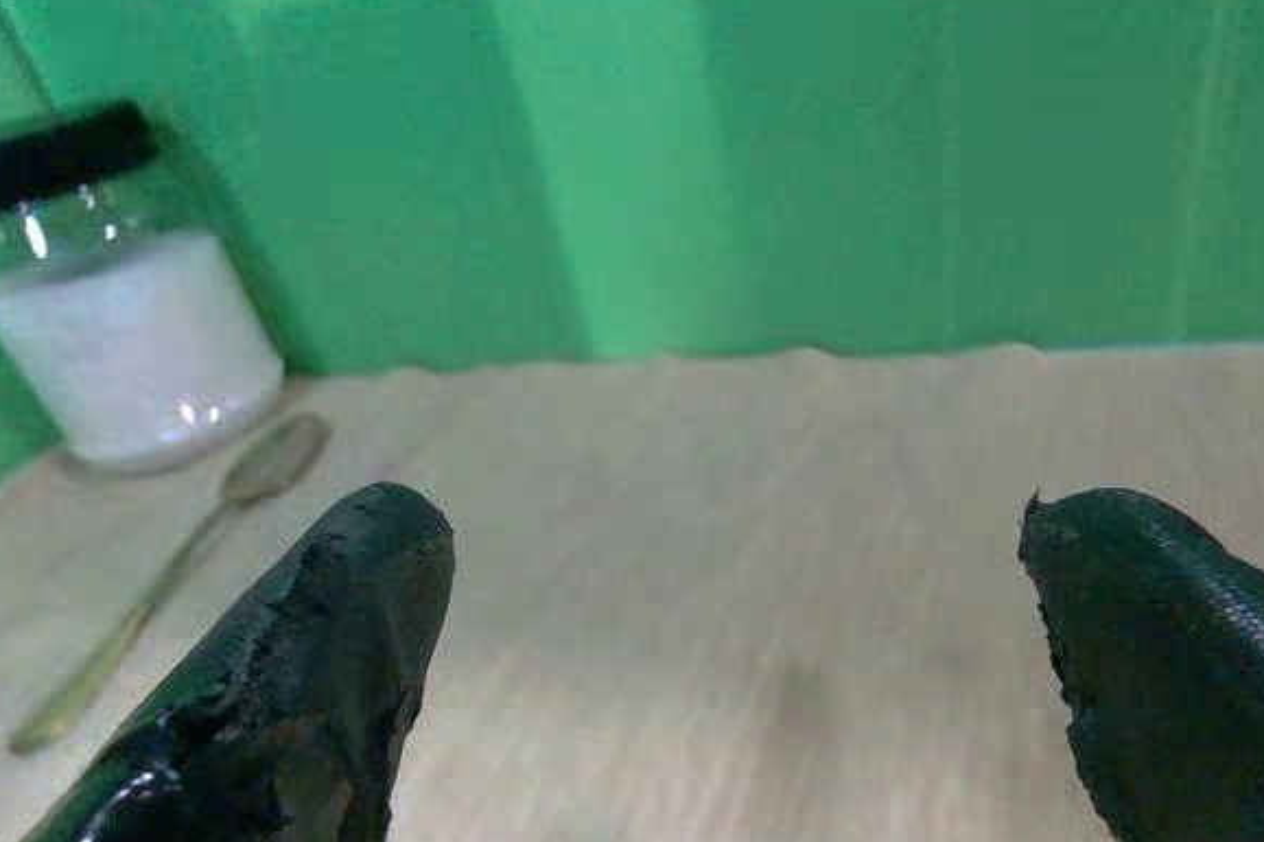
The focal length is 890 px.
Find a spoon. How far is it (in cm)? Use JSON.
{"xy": [165, 574], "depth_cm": 35.3}
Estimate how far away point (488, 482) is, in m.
0.356
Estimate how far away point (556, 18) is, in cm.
34.1
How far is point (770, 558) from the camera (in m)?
0.277
